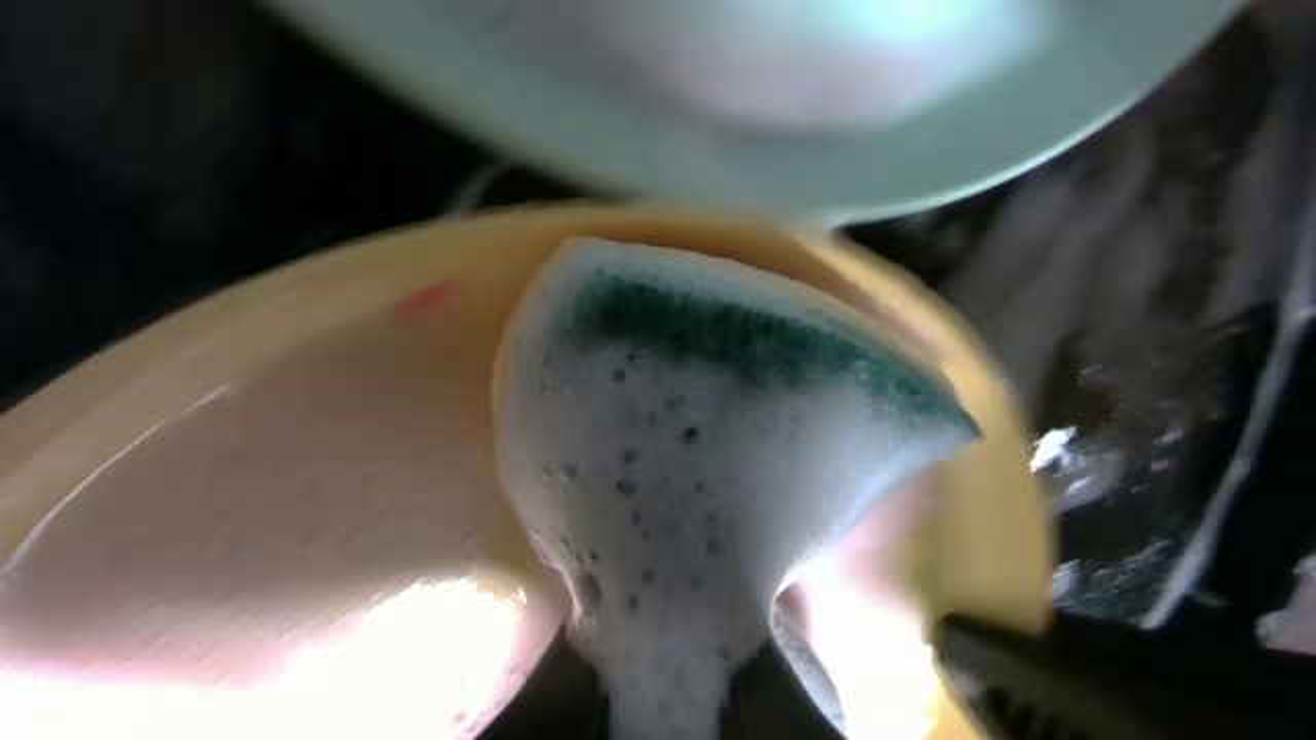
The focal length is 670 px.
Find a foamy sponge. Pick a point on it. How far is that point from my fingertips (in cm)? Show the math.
Where the fingertips would meet: at (655, 608), depth ≈ 9.5 cm
Foamy sponge: at (720, 418), depth ≈ 7.5 cm
Forward = object depth − fingertip depth = 7.5 − 9.5 = -2.0 cm
Right of the fingertips ≈ 0.8 cm
Down from the fingertips ≈ -2.8 cm
Straight-line distance = √(forward² + right² + down²) = √((-2.0)² + 0.8² + (-2.8)²) = 3.5 cm
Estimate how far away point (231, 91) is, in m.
0.07
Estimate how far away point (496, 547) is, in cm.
9.0
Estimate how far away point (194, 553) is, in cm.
7.4
